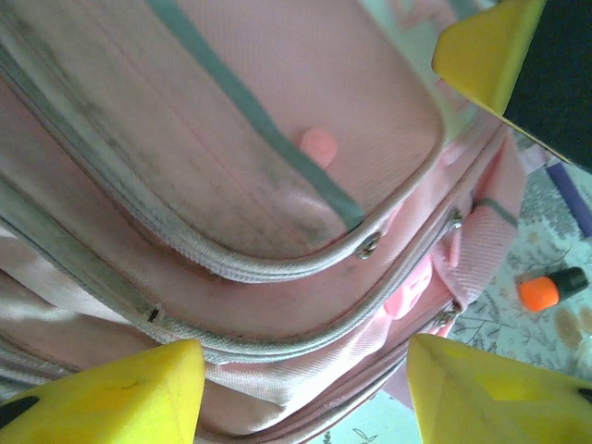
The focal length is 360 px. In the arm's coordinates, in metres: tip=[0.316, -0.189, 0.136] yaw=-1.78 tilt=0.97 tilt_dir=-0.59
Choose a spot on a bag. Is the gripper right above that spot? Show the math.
Bag: pixel (255, 179)
Going straight down, the gripper lands at: (247, 362)
Error right in the image ≈ -0.012 m (as if seen from straight overhead; perspective puts the point's pixel right of the landing spot)
Error up in the image ≈ 0.056 m
Image right, in the arm's axes = (cos(yaw), sin(yaw)) = (cos(-1.78), sin(-1.78)) = (-0.208, -0.978)
Image up, in the arm's axes = (-sin(yaw), cos(yaw)) = (0.978, -0.208)
Move = error right × image right + error up × image up = -0.012 × (-0.208, -0.978) + 0.056 × (0.978, -0.208) = (0.057, 0.000) m
Target = tip + move = (0.316, -0.189) + (0.057, 0.000) = (0.373, -0.189) m
Distance to move = √(0.057² + 0.000²) = 0.057 m
Lined up (within 0.02 m)? 0.057 ≥ 0.02, so no
